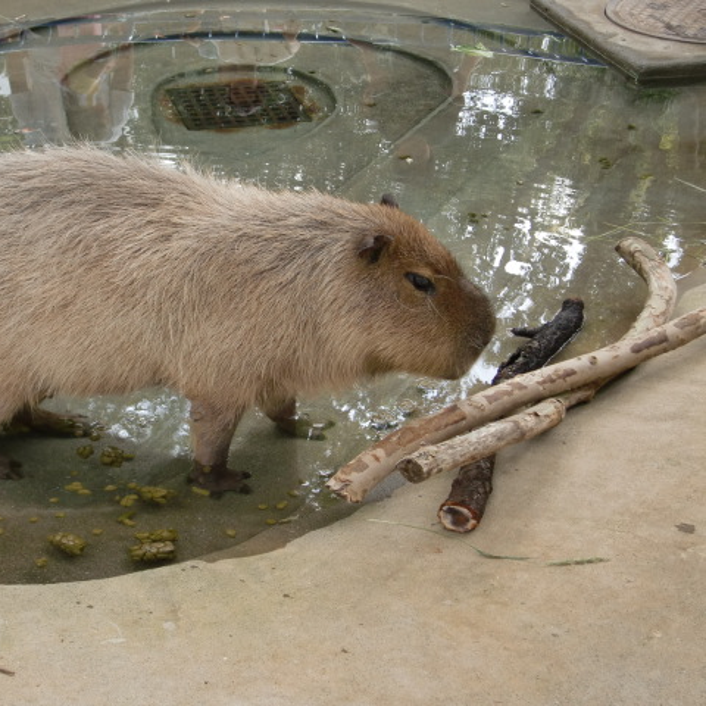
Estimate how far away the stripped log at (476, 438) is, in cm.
309.4
